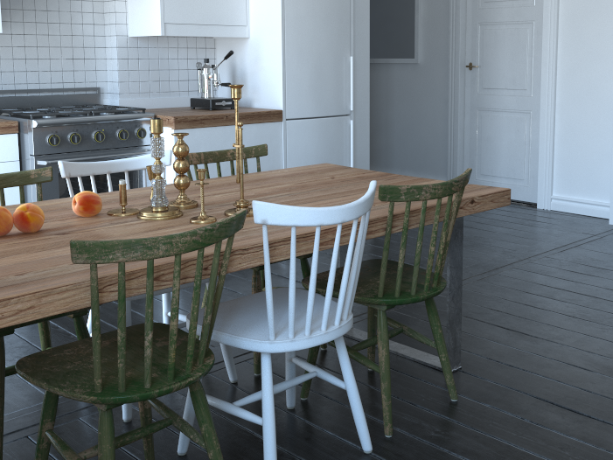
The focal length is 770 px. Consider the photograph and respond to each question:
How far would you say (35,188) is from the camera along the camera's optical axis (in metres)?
4.05

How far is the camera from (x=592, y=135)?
222 inches

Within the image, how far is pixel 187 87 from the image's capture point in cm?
513

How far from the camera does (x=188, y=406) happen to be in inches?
94.6

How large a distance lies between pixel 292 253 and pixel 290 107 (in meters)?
2.90

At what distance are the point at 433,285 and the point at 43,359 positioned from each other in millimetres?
1219

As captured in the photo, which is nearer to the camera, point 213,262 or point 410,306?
point 213,262

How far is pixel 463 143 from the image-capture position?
21.7 ft

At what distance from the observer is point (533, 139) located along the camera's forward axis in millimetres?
6082

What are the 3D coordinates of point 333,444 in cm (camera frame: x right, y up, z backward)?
(9, -67, -248)

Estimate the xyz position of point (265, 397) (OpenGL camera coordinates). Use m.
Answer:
(-0.11, -0.46, -2.18)

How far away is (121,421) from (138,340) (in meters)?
0.64

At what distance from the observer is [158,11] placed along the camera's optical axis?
4496mm

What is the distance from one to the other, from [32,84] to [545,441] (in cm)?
354

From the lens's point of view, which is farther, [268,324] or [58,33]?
[58,33]

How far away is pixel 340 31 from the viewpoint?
500 cm

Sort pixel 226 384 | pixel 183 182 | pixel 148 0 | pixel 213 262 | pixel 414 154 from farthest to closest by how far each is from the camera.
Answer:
pixel 414 154, pixel 148 0, pixel 226 384, pixel 183 182, pixel 213 262

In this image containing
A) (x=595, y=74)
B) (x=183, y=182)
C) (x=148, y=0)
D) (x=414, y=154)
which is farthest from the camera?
(x=414, y=154)

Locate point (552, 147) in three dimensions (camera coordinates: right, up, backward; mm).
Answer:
(1922, 643, -5879)

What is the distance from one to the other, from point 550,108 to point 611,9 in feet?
2.86

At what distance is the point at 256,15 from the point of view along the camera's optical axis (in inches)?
191

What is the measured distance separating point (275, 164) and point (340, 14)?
1.10 m

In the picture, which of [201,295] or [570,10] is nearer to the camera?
[201,295]
